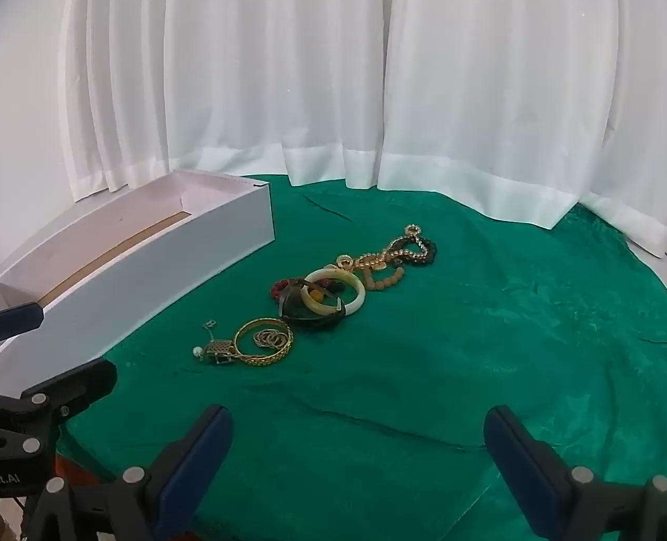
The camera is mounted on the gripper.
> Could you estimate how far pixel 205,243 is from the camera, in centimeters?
Pixel 205,243 sits about 41.7 centimeters away.
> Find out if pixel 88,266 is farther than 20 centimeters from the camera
yes
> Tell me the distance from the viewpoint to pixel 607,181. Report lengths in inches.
Its depth is about 20.8 inches.
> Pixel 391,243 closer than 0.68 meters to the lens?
yes
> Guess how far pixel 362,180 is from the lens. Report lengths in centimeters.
About 69.8 centimeters from the camera.
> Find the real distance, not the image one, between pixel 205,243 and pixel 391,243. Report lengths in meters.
Somewhere around 0.281 meters.
